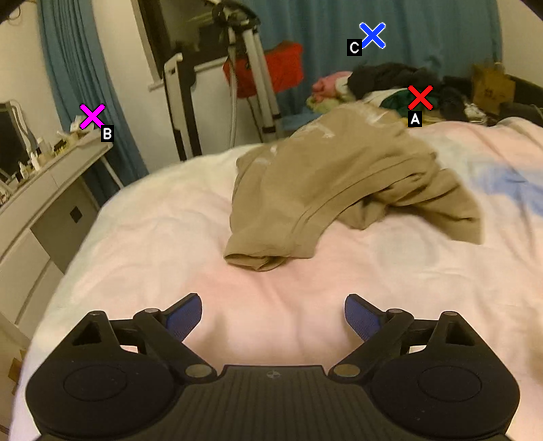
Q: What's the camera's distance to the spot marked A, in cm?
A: 82.1 cm.
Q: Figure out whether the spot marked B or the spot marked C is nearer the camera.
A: The spot marked C.
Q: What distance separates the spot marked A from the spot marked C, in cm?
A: 55.0 cm.
